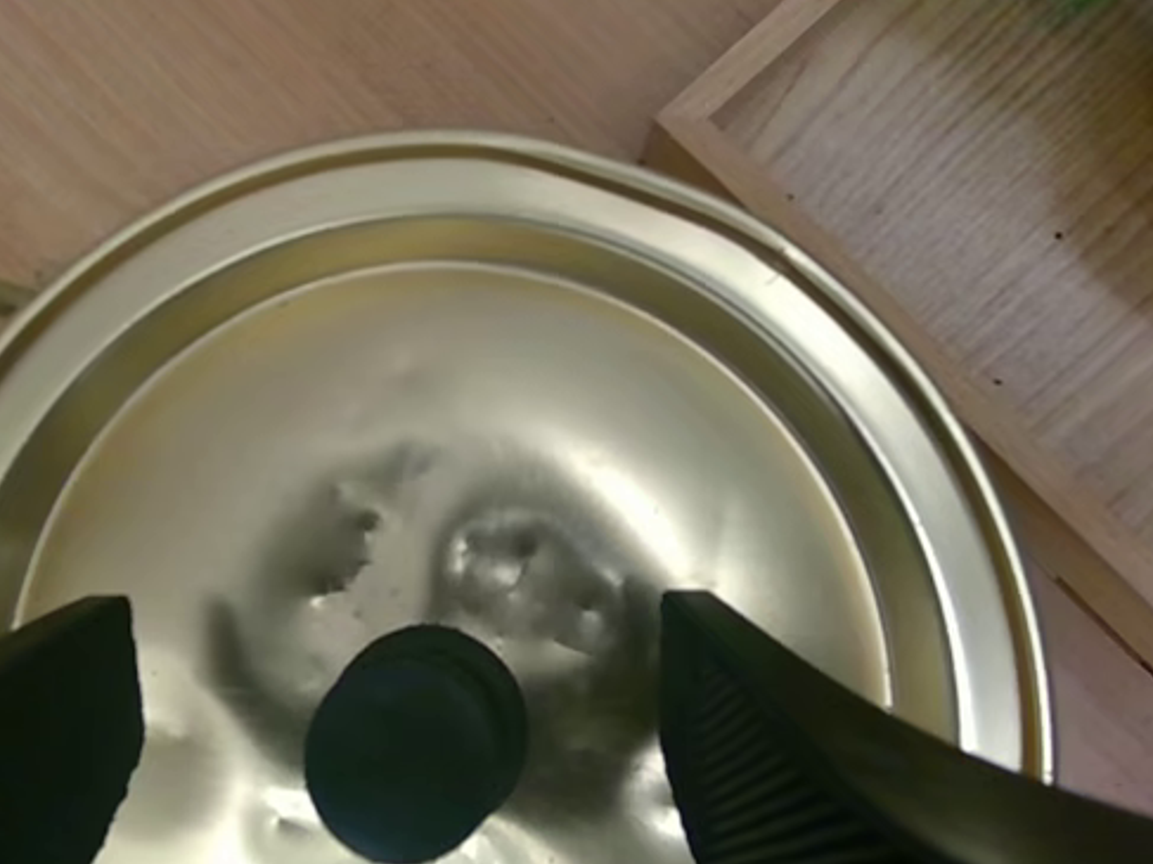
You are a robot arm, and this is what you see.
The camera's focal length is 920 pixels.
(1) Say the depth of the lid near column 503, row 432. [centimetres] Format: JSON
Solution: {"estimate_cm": 13.8}
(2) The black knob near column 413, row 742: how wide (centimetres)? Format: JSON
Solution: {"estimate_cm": 3.1}
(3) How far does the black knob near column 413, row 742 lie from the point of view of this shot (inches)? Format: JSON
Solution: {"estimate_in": 4.2}
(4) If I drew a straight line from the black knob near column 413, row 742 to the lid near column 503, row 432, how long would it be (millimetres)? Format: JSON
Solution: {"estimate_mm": 48}
